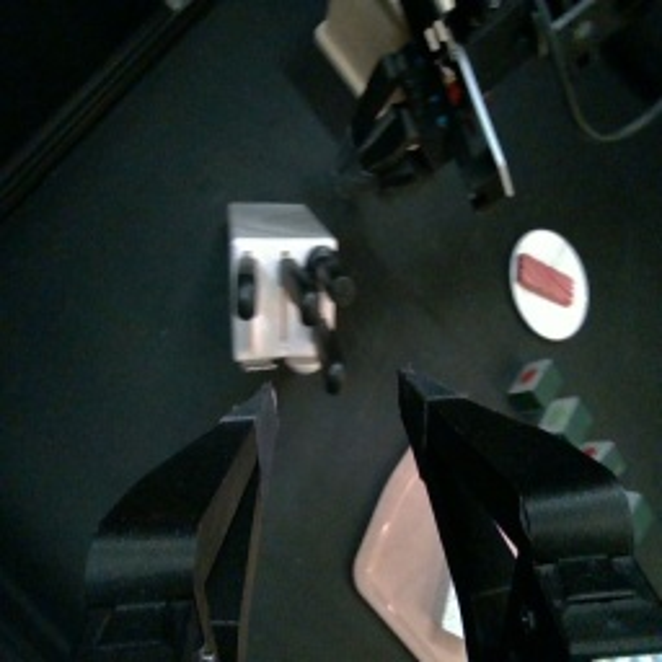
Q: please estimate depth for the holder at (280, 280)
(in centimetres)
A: approx. 26.8 centimetres
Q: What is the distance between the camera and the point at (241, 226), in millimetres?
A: approx. 288 millimetres
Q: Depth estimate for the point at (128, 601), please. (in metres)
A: approx. 0.069 metres
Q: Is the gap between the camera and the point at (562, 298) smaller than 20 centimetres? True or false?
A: false
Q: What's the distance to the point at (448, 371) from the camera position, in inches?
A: approx. 16.0 inches
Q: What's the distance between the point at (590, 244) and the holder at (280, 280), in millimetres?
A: approx. 386 millimetres
